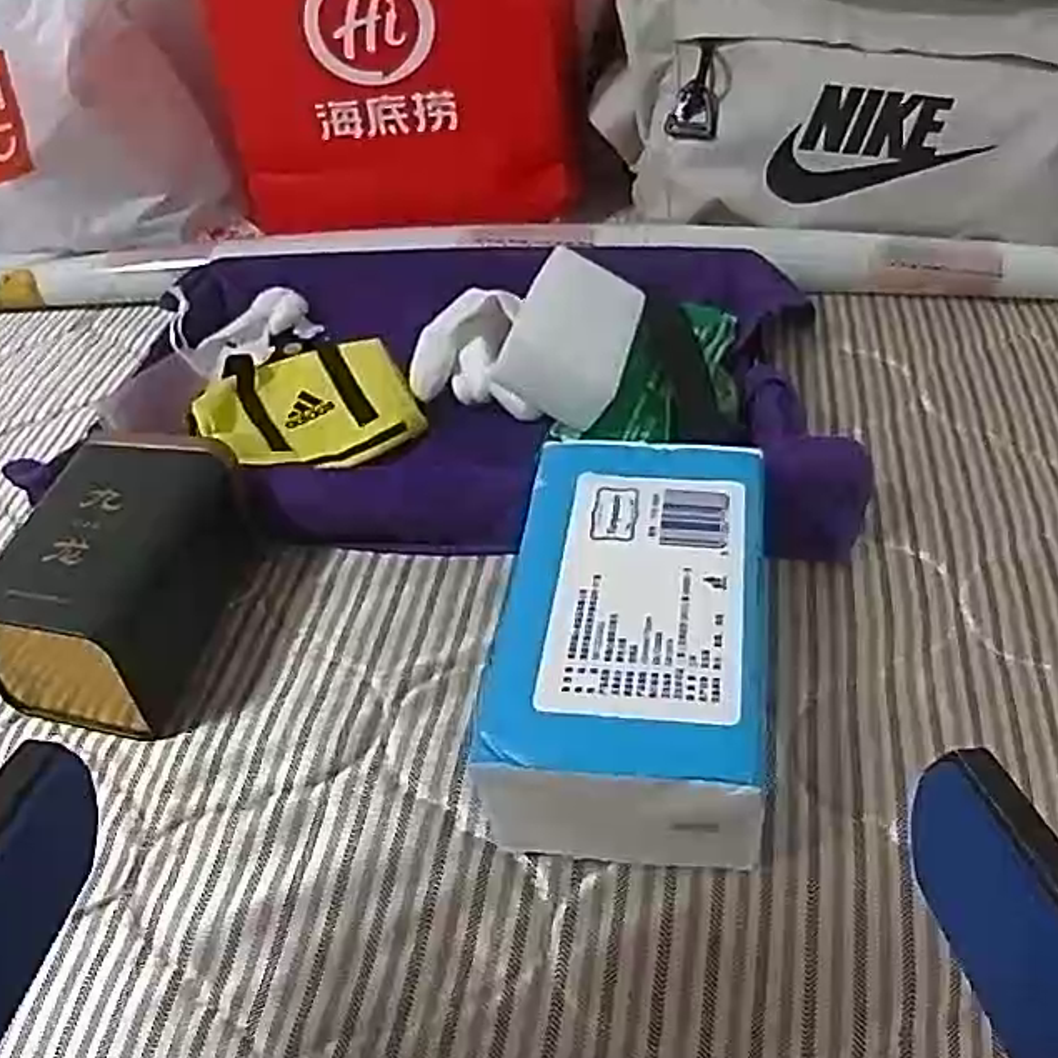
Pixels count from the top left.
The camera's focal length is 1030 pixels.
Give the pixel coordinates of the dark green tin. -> column 112, row 592
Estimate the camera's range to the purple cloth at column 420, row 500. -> The picture puts the purple cloth at column 420, row 500 at a depth of 43.9 cm.
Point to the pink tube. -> I'd need a view that shows the pink tube, and this one doesn't.
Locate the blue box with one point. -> column 637, row 650
